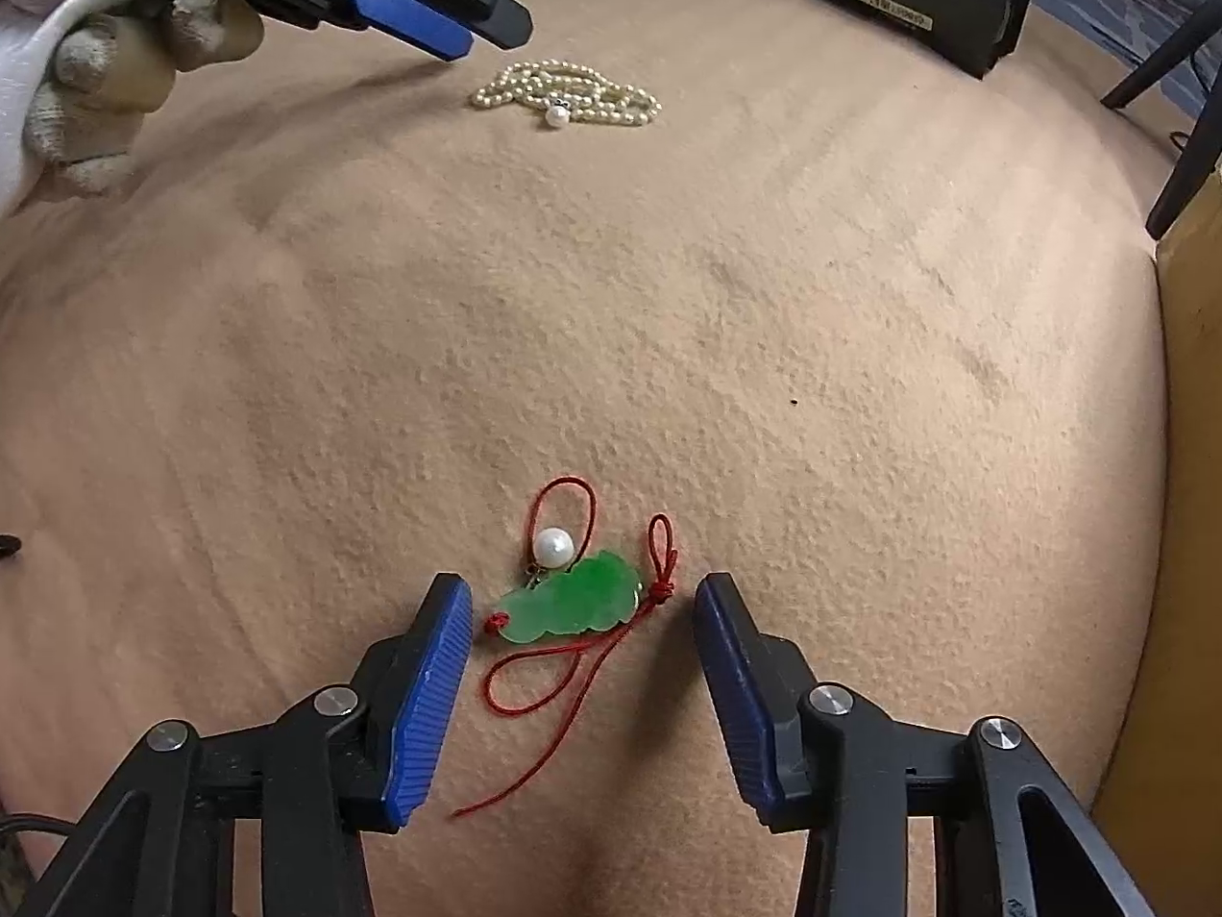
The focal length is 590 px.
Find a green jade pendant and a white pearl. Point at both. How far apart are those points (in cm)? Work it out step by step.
Green jade pendant: pixel (598, 592), depth ≈ 12.4 cm
White pearl: pixel (549, 549), depth ≈ 12.8 cm
Difference across the image ≈ 1.4 cm
Depth difference = 12.8 − 12.4 = 0.4 cm
Distance = √(difference across the image² + depth difference²) = √(1.4² + 0.4²) = 1.5 cm
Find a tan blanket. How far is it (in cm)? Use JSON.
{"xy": [838, 314], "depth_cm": 15.1}
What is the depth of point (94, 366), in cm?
17.1
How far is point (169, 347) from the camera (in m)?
0.169
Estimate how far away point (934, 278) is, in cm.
15.6
